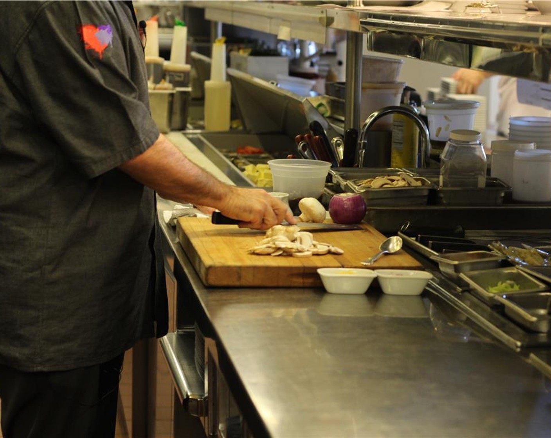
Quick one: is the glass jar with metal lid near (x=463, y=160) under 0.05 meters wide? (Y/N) N
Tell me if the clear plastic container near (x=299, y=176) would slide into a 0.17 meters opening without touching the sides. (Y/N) Y
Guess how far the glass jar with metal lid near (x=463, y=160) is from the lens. 2.88 meters
